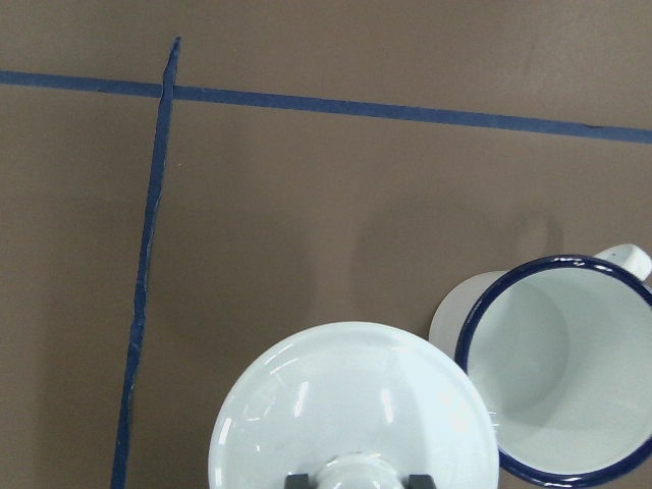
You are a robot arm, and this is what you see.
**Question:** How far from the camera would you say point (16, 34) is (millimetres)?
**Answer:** ~341 mm

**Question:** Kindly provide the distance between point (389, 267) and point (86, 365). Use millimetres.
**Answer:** ~222 mm

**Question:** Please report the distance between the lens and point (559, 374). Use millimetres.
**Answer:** ~316 mm

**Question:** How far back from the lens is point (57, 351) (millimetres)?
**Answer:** ~329 mm

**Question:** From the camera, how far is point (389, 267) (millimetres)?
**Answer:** ~330 mm

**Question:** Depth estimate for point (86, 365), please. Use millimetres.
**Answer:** ~328 mm

